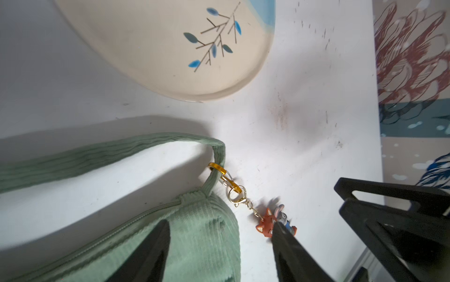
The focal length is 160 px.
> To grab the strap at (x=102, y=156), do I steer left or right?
Hmm, left.
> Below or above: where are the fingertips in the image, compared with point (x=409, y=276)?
In the image, the fingertips are above point (x=409, y=276).
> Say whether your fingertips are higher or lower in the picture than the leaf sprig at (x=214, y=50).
In the picture, the fingertips appear lower than the leaf sprig at (x=214, y=50).
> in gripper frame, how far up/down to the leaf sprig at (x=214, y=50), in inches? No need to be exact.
It's 4 in up.
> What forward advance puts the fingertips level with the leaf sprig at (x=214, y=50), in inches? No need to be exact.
Roughly 5 in ahead of the tips.
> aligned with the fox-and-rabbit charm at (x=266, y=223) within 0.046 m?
No.
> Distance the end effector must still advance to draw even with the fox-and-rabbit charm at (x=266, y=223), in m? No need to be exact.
About 0.07 m along the axis.
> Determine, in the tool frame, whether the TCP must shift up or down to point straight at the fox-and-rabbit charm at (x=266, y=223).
Move the gripper down.
